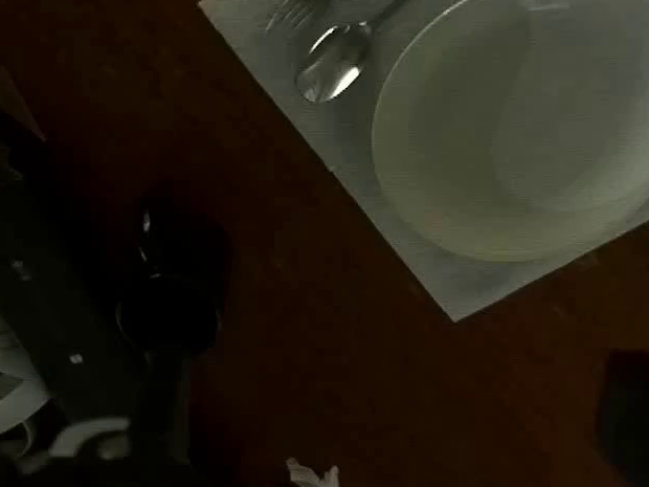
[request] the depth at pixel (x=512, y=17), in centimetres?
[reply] Around 54.4 centimetres.
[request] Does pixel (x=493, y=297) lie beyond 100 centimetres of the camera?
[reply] no
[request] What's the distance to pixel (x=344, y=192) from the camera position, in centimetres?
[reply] Close to 63.0 centimetres.
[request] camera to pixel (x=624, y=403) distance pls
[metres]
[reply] 0.154 metres, roughly.
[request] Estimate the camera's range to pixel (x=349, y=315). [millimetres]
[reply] 695 millimetres or so.
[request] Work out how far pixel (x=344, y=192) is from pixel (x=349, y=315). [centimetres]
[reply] approx 12.5 centimetres
